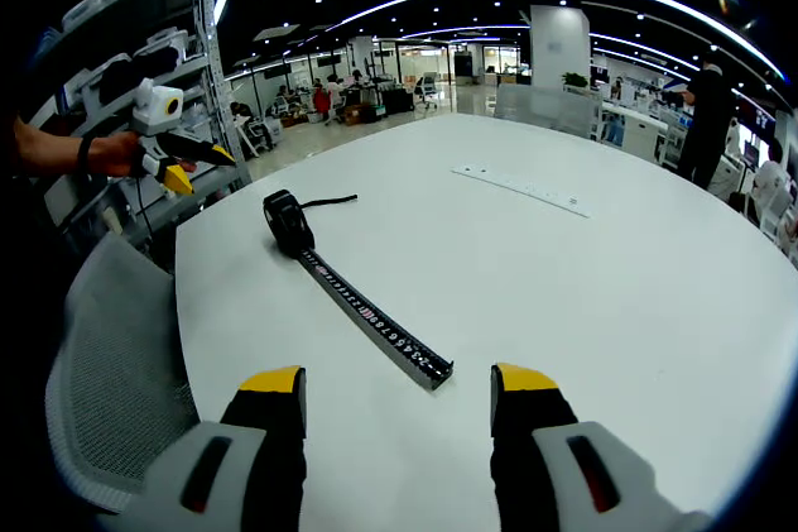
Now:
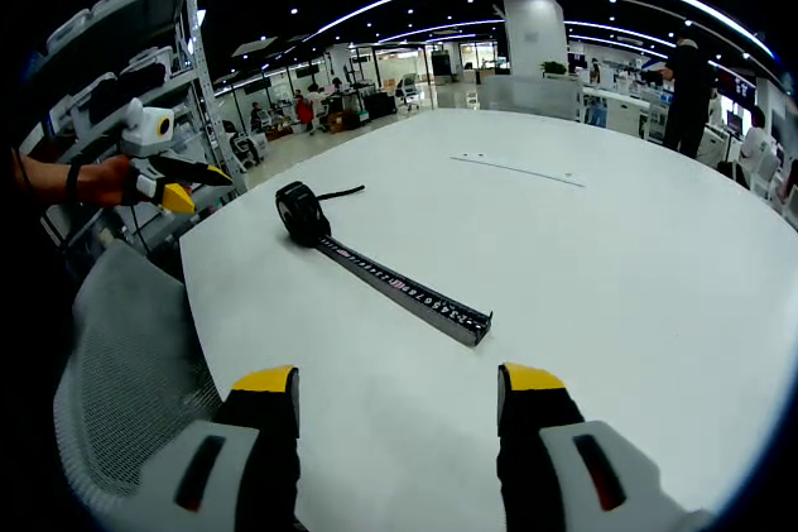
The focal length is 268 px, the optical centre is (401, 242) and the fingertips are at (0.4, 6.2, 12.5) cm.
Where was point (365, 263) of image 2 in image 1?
[340, 285]
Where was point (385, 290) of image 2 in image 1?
[355, 317]
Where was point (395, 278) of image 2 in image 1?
[366, 306]
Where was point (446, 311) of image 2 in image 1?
[409, 351]
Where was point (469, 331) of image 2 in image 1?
[428, 376]
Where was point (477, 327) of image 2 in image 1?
[437, 373]
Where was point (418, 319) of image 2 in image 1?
[382, 353]
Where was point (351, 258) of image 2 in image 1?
[328, 277]
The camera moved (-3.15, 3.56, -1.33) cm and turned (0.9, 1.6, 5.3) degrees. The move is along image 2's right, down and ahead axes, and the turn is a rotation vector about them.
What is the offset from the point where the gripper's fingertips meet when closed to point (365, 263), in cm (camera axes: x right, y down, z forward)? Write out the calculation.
Match in image 1: (340, 285)
Lens distortion: small
Without the rotation = (340, 285) rotated by (-0.9, -1.6, -5.3) degrees = (336, 295)
Parallax in y = 295 - 263 = 32 px
Pixels from centre = 295 - 242 = 53 px
Depth = (focal length * move down - pixels from centre * move ahead) / parallax = (268 * 3.56 - 53 * (-1.33)) / 32 = (954.08 - (-70.49)) / 32 = 1024.57 / 32 = 32.0 cm
Right of the camera = (x - centre x) * depth / focal length = (365 - 401) * 32.0 / 268 = -4.3 cm
Down from the camera = (y - centre y) * depth / focal length = (263 - 242) * 32.0 / 268 = 2.5 cm
From the fingertips = (right, down, depth) - fingertips = (-4.3, 2.5, 32.0) - (0.4, 6.2, 12.5) = (-4.7, -3.7, 19.5) cm
Between the fingers? no
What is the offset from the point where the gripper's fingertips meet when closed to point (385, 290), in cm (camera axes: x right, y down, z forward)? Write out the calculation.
Match in image 1: (355, 317)
Lens distortion: too large to triangulate
Estimated depth ≈ 27.8 cm
Right of the camera = (x - centre x) * depth / focal length = (385 - 401) * 27.8 / 268 = -1.7 cm
Down from the camera = (y - centre y) * depth / focal length = (290 - 242) * 27.8 / 268 = 5.0 cm
From the fingertips = (right, down, depth) - fingertips = (-1.7, 5.0, 27.8) - (0.4, 6.2, 12.5) = (-2.1, -1.2, 15.3) cm
Between the fingers? no
